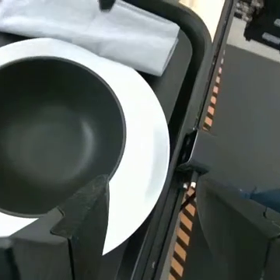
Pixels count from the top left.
For the fingers to line up with the bowl at column 39, row 133, the hand should shift 11.4 cm left.
The depth at the bowl at column 39, row 133 is 28.6 cm.
